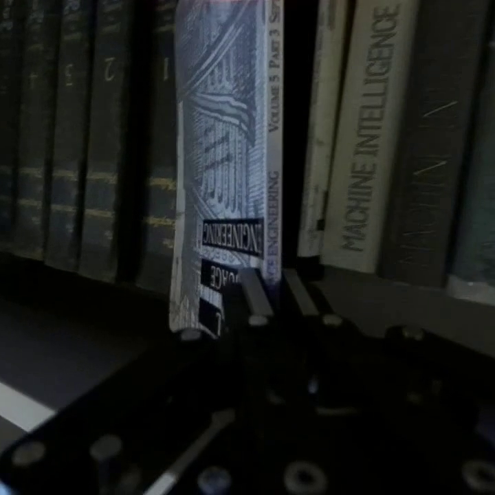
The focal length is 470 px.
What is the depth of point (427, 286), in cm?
29.1
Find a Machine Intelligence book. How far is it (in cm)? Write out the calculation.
Pixel: (369, 138)
Opposite edges: (338, 128), (397, 137)
Size in pixels = √((397 - 338)² + (137 - 128)²) = 60 px
Real size ≈ 3.9 cm
Distance = focal length · real size / size in pixels = 470 · 3.9 / 60 = 30.6 cm
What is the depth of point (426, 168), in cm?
29.0
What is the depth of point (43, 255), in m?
0.402
